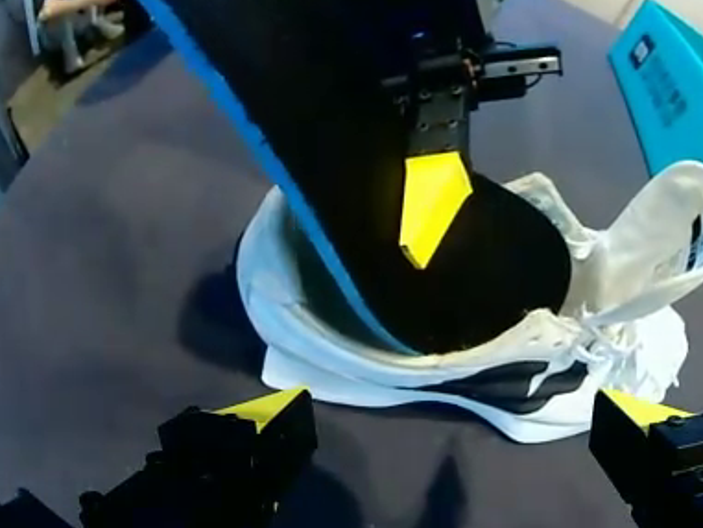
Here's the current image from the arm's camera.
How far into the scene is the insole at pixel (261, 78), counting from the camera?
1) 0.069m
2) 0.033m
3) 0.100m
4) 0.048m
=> 1
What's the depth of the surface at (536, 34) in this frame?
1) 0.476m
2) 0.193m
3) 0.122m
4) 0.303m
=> 1
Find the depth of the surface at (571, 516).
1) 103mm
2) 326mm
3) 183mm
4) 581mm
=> 3
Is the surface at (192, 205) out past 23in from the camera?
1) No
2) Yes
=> 1
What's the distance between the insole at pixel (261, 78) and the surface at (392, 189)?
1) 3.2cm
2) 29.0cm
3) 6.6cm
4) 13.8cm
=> 3
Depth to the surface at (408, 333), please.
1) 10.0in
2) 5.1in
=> 2
